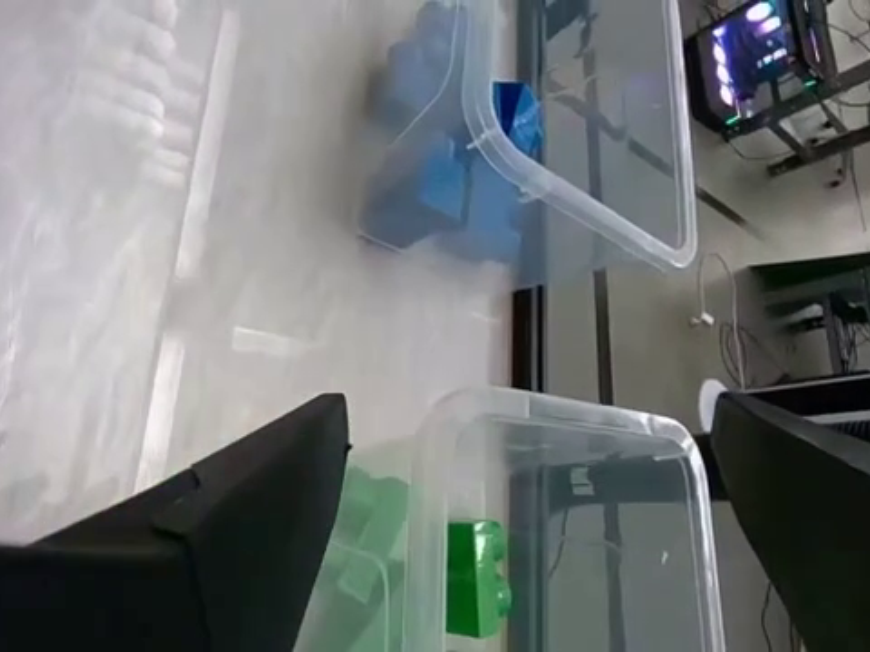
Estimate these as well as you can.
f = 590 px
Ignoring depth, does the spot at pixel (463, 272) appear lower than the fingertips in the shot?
No.
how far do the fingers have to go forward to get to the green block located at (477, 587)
Close to 0.167 m.
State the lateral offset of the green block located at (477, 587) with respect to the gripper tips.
0.003 m to the left to line up with the green block located at (477, 587).
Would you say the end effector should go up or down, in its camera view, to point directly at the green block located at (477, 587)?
Go down to aim at the green block located at (477, 587).
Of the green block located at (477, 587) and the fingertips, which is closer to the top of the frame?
The fingertips are nearer the top of the frame than the green block located at (477, 587).
